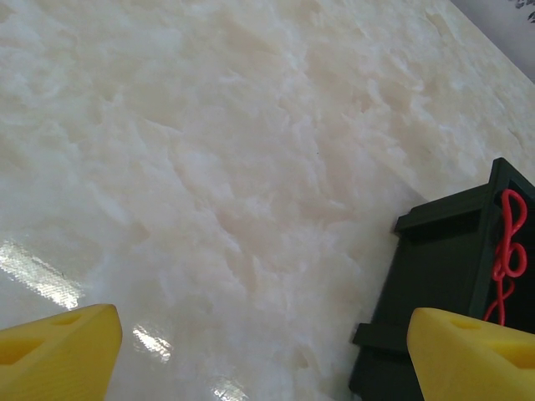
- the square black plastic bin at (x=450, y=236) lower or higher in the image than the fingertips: higher
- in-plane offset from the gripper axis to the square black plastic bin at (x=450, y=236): 11.8 centimetres to the right, then 3.8 centimetres down
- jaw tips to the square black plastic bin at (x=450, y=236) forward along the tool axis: 10.9 centimetres
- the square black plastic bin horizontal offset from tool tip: 11.8 centimetres to the right
